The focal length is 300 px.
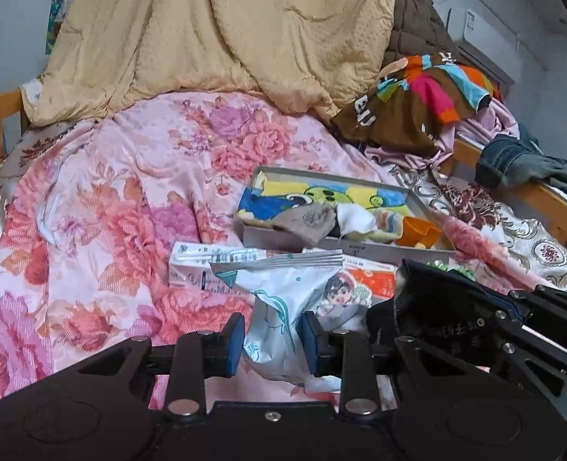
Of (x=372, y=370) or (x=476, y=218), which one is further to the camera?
(x=476, y=218)

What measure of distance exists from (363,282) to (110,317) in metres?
0.274

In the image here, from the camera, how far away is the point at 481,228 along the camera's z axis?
0.512 m

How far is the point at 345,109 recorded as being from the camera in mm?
817

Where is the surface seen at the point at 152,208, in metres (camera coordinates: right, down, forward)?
(-0.201, -0.036, 0.437)

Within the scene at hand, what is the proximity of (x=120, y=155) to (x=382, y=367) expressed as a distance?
1.628ft

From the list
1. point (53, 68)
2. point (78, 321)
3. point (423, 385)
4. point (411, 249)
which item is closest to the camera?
point (423, 385)

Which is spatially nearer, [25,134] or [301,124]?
[25,134]

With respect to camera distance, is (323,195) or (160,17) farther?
(160,17)

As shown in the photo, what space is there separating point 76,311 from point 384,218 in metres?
0.431

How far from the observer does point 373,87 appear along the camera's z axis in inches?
33.20

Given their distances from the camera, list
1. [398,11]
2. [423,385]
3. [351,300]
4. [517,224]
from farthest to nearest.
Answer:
[398,11] → [517,224] → [351,300] → [423,385]

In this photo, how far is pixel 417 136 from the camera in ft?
2.325

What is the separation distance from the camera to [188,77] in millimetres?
758

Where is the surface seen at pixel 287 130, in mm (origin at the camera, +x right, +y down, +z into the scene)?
(11, -282, 825)

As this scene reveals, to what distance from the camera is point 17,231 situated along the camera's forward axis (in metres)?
0.210

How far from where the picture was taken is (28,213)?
235 mm

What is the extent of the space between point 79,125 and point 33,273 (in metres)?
0.472

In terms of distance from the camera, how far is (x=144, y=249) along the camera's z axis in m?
0.335

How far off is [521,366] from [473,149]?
76.1cm

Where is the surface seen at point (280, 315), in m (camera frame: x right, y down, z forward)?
(-0.001, 0.040, 0.141)

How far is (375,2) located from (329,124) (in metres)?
0.499

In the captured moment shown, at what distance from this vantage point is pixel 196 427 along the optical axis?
0.050 m
